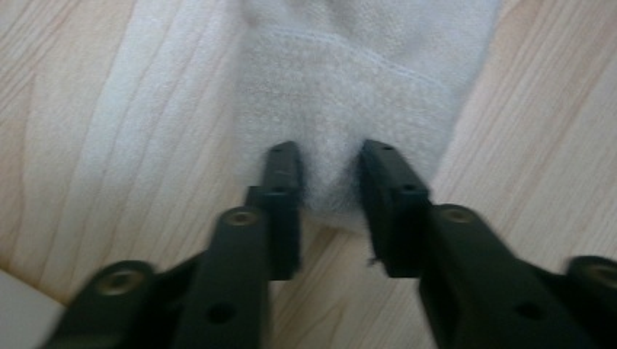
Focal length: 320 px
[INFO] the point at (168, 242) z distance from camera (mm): 112
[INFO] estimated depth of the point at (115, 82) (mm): 111
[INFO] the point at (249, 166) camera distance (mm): 107
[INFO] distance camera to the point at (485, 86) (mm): 120
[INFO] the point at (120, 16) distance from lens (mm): 111
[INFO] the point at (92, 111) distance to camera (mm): 110
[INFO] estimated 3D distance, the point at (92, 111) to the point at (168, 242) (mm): 53
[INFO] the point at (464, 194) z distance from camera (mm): 120
